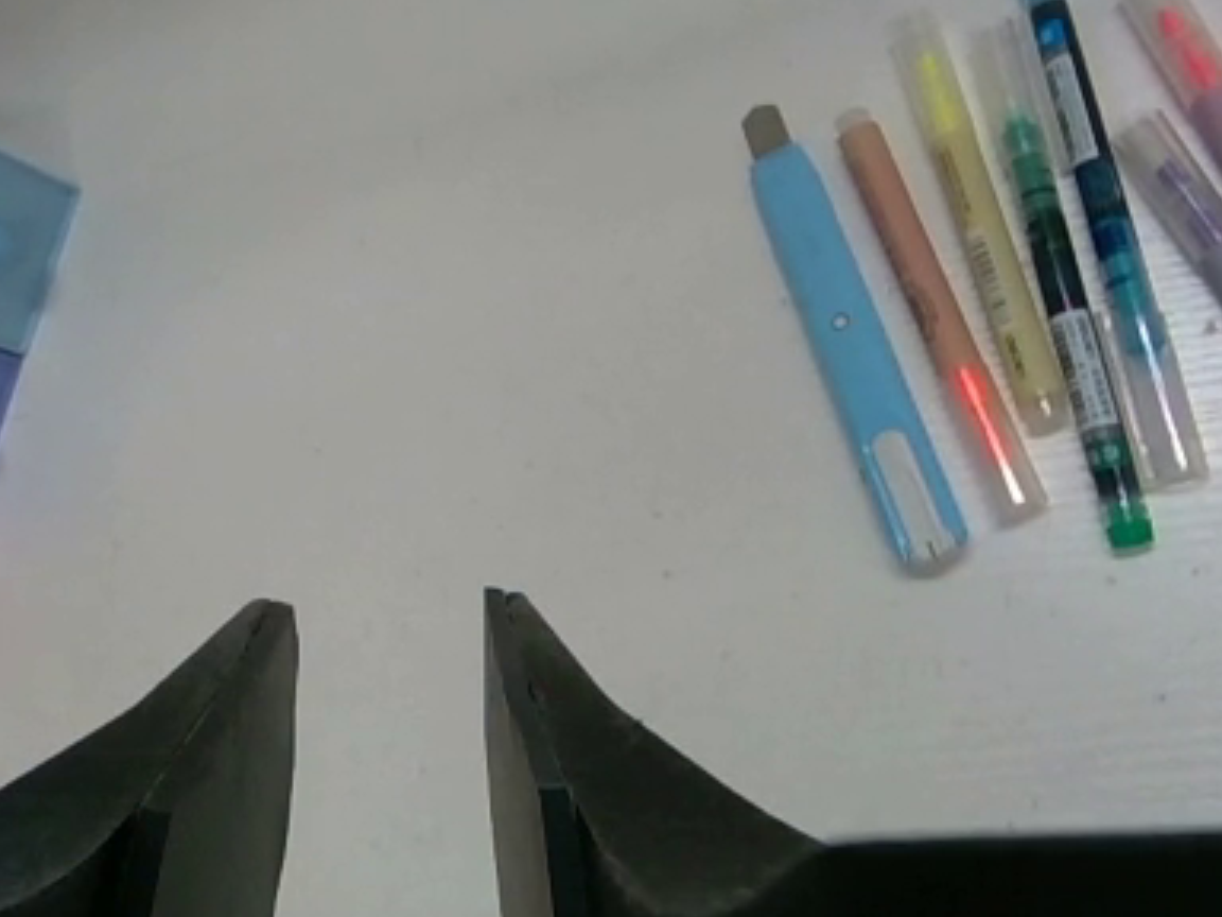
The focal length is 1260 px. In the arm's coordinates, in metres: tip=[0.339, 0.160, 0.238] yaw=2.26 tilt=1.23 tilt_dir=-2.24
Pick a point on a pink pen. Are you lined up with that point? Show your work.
Pink pen: at (1159, 7)
Where the gripper would land, going straight down: (854, 735)
Offset right in the image ≈ 0.099 m
Offset up in the image ≈ 0.170 m
Image right, in the arm's axes = (cos(yaw), sin(yaw)) = (cos(2.26), sin(2.26)) = (-0.636, 0.772)
Image up, in the arm's axes = (-sin(yaw), cos(yaw)) = (-0.772, -0.636)
Move = offset right × image right + offset up × image up = 0.099 × (-0.636, 0.772) + 0.170 × (-0.772, -0.636) = (-0.194, -0.032) m
Target = tip + move = (0.339, 0.160) + (-0.194, -0.032) = (0.145, 0.128) m
Length of the move = √((-0.194)² + (-0.032)²) = 0.197 m
Lined up (within 0.02 m)? 0.197 ≥ 0.02, so no
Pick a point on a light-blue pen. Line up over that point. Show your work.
Light-blue pen: at (832, 300)
Where the gripper would land, going straight down: (854, 735)
Offset right in the image ≈ 0.010 m
Offset up in the image ≈ 0.113 m
Image right, in the arm's axes = (cos(yaw), sin(yaw)) = (cos(2.26), sin(2.26)) = (-0.636, 0.772)
Image up, in the arm's axes = (-sin(yaw), cos(yaw)) = (-0.772, -0.636)
Move = offset right × image right + offset up × image up = 0.010 × (-0.636, 0.772) + 0.113 × (-0.772, -0.636) = (-0.094, -0.064) m
Target = tip + move = (0.339, 0.160) + (-0.094, -0.064) = (0.245, 0.096) m
Length of the move = √((-0.094)² + (-0.064)²) = 0.114 m
Lined up already (within 0.02 m)? 0.114 ≥ 0.02, so no
